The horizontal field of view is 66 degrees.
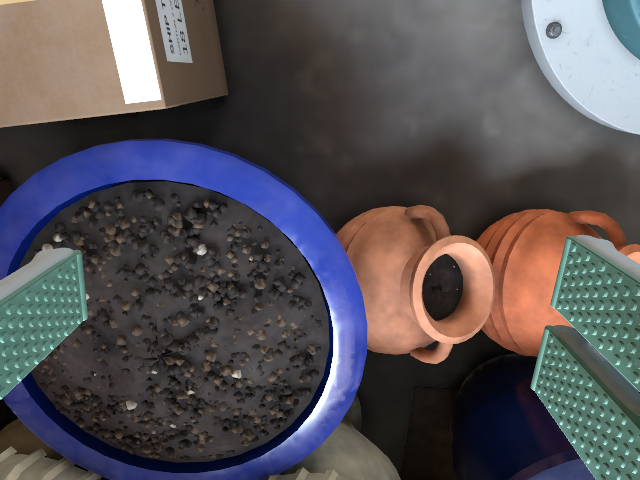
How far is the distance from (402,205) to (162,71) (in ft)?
1.753

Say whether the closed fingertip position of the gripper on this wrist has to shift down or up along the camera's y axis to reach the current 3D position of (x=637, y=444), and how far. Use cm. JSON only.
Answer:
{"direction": "down", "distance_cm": 3.1}

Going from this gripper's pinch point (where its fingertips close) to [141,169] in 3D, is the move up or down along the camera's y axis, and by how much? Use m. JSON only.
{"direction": "up", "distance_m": 0.101}

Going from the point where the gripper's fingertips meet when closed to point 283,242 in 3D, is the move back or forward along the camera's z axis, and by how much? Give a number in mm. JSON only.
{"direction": "forward", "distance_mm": 420}

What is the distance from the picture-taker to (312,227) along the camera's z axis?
22.60 inches

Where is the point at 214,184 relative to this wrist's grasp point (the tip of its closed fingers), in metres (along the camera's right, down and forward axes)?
(-0.119, -0.085, 0.385)

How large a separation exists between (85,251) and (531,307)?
2.135ft

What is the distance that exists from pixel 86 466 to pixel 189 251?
37.3 cm

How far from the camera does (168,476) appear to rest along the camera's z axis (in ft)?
2.287

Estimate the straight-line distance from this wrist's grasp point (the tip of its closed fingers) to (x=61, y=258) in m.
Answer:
0.086

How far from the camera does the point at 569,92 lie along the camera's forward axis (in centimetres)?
82.5

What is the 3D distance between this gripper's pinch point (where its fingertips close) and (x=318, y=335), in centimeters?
46.3

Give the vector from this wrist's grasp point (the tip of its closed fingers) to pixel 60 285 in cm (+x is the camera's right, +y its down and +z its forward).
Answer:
(-8.2, -0.7, -1.7)

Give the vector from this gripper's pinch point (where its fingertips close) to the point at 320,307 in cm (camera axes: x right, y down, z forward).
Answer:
(0.2, 6.4, 44.7)

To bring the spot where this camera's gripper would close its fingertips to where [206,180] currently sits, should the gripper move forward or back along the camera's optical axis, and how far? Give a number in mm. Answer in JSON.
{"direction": "forward", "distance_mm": 383}

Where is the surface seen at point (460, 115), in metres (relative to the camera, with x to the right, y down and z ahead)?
(0.254, -0.225, 0.884)

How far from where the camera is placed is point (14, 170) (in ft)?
3.047

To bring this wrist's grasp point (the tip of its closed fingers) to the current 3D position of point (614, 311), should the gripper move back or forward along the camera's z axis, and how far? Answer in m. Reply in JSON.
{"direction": "back", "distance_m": 0.037}

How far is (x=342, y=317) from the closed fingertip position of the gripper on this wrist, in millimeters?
444

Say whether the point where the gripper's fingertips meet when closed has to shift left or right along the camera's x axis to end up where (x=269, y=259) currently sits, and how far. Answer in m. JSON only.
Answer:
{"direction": "left", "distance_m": 0.059}
